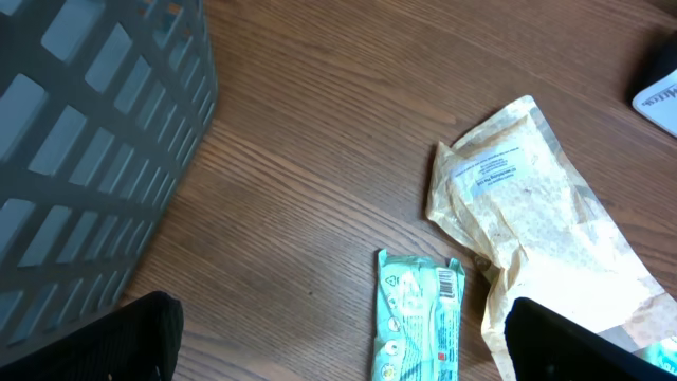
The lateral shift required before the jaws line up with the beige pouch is 14.8 cm right.
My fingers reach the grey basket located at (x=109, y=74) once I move 9.4 cm left, 5.4 cm up and 7.6 cm forward.
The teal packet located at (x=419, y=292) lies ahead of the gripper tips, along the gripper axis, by 15.5 cm.
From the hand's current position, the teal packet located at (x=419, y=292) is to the right.
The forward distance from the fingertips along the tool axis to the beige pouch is 18.6 cm.
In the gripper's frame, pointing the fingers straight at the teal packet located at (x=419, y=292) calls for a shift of 6.8 cm right and 13.4 cm down.
